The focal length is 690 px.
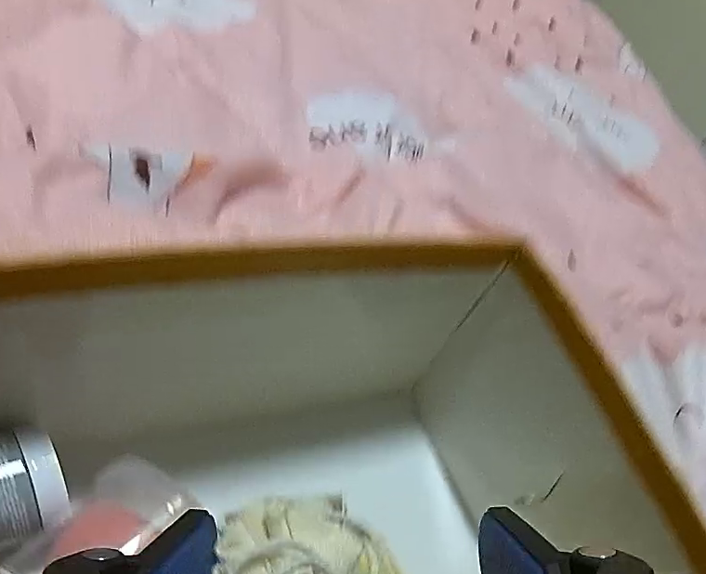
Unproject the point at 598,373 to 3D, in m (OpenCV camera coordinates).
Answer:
(0.094, 0.032, 0.253)

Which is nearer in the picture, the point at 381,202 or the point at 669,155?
the point at 381,202

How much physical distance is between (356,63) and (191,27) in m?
0.165

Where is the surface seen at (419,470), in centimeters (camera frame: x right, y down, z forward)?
(3.1, 8.6, 31.8)

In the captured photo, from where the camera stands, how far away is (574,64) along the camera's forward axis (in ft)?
2.870

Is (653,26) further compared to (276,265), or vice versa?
(653,26)

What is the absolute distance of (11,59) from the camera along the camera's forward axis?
39.1 centimetres

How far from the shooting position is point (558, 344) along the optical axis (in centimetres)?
26.9

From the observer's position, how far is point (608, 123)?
0.806 metres

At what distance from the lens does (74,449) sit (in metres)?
0.246

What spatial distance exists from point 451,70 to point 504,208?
0.245 meters

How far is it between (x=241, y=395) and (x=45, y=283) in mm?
113

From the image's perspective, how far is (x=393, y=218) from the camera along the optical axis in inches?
18.73

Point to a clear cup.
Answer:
[123,523]

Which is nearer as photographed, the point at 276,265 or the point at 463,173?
the point at 276,265

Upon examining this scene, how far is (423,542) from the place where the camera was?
0.955 ft

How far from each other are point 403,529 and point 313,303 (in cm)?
11.4

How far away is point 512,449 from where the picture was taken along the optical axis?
0.292m

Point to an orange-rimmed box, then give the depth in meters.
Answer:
(123,266), 0.193 meters

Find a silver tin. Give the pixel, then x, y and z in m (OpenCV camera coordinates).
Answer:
[11,481], at (-0.112, 0.061, 0.201)
